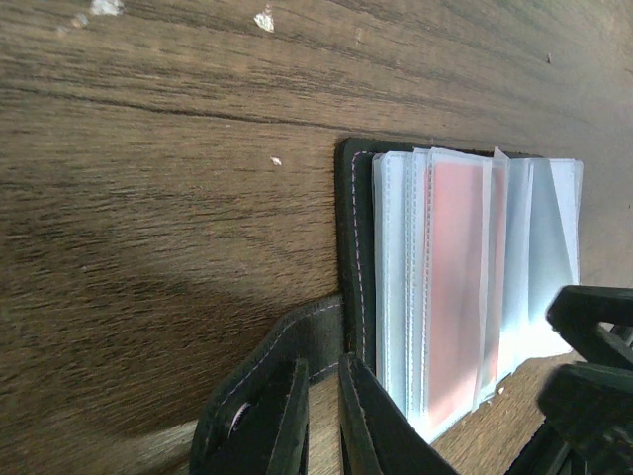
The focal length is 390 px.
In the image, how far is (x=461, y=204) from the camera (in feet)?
0.41

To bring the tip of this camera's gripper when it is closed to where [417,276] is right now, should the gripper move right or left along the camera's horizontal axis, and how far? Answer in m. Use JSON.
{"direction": "right", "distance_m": 0.028}

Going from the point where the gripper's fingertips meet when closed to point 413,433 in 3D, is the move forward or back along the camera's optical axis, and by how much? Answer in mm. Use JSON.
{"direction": "back", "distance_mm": 36}

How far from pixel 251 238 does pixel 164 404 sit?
0.04 m

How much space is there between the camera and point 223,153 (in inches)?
3.16

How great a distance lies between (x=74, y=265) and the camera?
63 millimetres

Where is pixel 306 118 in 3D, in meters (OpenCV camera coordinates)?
(-0.004, -0.030, 0.095)

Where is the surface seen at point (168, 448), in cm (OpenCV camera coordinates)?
(-3.0, 4.2, 7.7)

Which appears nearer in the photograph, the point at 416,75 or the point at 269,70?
the point at 269,70

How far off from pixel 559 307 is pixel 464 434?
0.08 m

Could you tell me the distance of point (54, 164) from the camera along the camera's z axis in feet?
0.20

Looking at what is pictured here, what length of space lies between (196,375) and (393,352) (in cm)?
5.6

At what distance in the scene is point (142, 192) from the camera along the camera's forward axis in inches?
2.75

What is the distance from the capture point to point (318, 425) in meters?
0.11

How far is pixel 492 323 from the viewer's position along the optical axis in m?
0.15

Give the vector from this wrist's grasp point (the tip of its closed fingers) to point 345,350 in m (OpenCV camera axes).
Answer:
(0.006, -0.004, 0.013)

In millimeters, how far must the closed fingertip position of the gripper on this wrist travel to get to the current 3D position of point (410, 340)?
33

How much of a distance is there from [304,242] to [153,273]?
3.7 centimetres

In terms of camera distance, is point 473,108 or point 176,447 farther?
point 473,108

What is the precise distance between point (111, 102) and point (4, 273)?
3.2cm

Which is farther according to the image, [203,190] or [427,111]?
[427,111]

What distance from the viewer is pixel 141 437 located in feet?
0.24

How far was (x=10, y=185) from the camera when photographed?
5.7cm

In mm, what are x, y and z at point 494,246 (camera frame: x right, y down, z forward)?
(66, 2, 147)

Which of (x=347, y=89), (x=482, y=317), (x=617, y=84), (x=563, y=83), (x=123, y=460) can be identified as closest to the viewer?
(x=123, y=460)

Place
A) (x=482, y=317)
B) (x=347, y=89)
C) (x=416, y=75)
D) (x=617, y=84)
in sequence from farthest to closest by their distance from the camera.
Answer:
1. (x=617, y=84)
2. (x=482, y=317)
3. (x=416, y=75)
4. (x=347, y=89)

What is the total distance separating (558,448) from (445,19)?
306 millimetres
